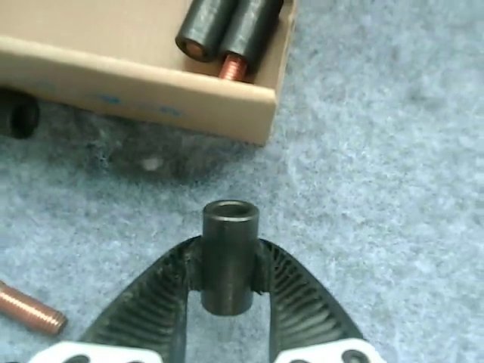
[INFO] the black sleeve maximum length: 3.8 cm
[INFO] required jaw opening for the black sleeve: 1.8 cm
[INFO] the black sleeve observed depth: 10.7 cm
